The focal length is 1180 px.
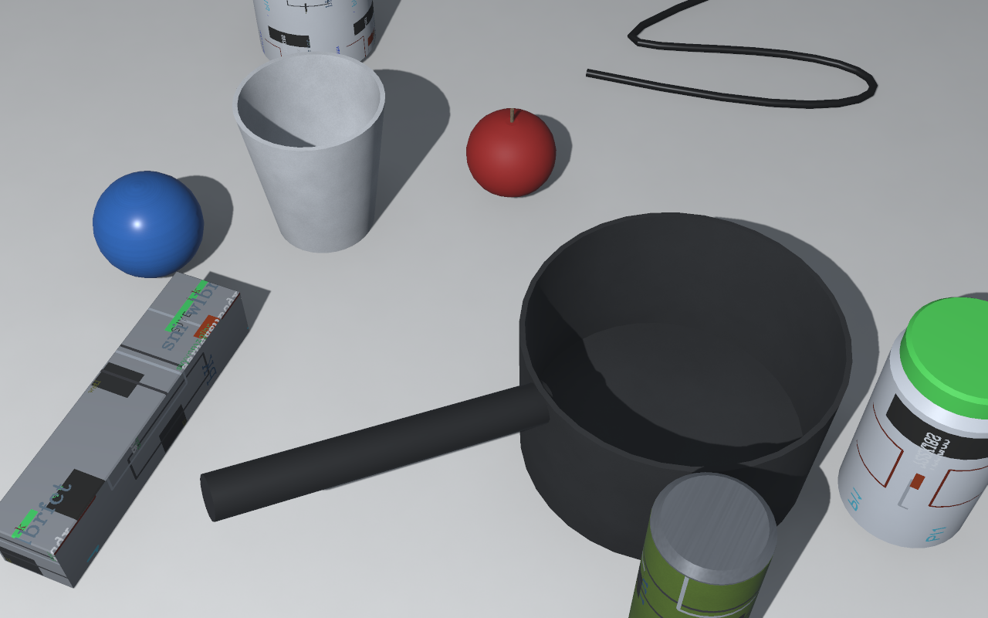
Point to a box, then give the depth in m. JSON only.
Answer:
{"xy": [120, 429], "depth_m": 0.634}

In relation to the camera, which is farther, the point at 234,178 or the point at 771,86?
the point at 771,86

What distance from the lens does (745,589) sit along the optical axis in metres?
0.488

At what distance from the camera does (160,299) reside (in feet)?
2.271

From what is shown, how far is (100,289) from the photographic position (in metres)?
0.748

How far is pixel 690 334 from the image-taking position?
2.372ft

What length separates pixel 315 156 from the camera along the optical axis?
0.687 m

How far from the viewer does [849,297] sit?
748 millimetres

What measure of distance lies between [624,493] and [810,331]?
151 millimetres

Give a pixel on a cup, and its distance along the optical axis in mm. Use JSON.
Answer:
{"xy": [309, 114], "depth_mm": 767}

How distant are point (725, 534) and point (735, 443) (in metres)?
0.189

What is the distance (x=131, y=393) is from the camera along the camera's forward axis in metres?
0.649

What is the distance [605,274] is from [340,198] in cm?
17.1

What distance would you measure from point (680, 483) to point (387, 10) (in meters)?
0.557

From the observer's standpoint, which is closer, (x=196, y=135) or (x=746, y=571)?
(x=746, y=571)

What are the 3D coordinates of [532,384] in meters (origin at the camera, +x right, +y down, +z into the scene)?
(0.019, 0.037, 0.587)

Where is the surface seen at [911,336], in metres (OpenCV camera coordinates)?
(0.196, 0.013, 0.555)

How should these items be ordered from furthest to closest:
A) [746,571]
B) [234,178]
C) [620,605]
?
[234,178] → [620,605] → [746,571]

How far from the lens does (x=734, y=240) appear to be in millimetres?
662
